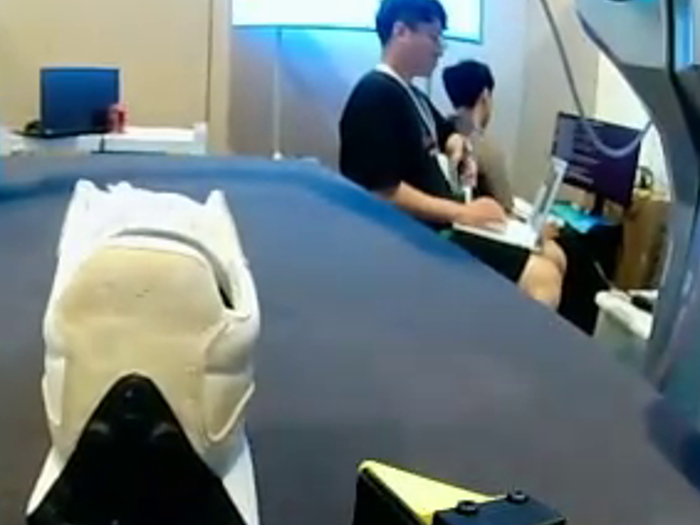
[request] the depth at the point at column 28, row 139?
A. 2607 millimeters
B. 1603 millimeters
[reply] B.
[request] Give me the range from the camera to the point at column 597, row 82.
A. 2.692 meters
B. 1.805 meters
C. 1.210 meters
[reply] A.
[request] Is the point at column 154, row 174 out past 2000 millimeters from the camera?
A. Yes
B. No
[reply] B.
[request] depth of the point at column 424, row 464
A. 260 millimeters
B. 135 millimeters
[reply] A.
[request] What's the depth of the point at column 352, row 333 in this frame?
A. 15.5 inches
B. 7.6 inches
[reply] A.
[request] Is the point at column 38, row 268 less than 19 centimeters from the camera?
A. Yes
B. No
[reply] B.
